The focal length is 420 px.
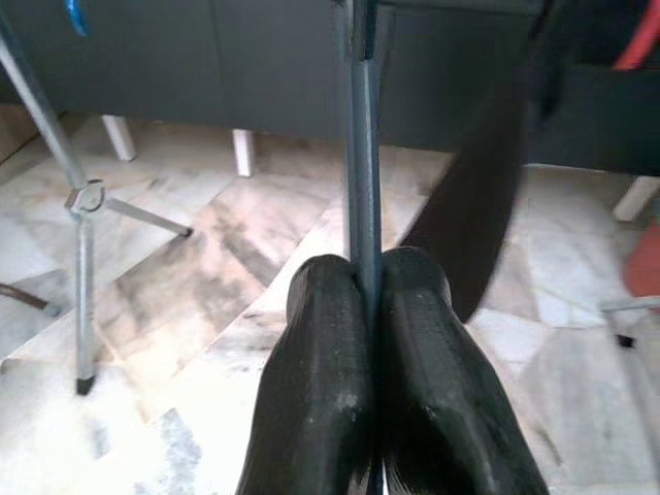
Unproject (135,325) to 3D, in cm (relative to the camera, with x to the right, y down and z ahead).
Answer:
(-42.2, 16.6, 87.8)

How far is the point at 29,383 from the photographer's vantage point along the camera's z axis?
792 millimetres

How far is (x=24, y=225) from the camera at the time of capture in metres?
1.06

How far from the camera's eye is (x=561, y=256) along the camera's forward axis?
1063 mm

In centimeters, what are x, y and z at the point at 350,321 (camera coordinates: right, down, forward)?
(0.2, 1.2, 6.9)

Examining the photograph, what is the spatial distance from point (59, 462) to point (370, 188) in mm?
867

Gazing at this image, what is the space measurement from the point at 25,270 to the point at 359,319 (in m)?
1.15

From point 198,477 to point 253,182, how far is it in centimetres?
77.7

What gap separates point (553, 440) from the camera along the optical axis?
2.496ft

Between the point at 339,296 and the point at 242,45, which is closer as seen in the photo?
the point at 339,296

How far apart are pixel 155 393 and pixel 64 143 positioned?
0.47 m

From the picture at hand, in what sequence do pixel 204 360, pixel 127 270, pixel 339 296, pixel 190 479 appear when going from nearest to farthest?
pixel 339 296
pixel 190 479
pixel 204 360
pixel 127 270

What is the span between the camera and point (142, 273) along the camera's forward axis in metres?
0.97

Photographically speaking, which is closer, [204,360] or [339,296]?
[339,296]

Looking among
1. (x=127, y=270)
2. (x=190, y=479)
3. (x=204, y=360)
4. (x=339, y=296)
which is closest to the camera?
(x=339, y=296)

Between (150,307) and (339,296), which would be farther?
(150,307)

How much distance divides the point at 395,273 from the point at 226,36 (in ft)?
3.07

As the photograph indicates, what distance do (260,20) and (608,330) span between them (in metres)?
0.99

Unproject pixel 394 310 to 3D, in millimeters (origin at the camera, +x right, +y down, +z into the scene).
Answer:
(10, 11, 72)

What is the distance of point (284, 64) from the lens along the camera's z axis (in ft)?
2.93

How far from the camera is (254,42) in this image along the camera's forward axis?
86.8 centimetres

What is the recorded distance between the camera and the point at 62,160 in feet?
2.27

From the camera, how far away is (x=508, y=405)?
6.2 cm
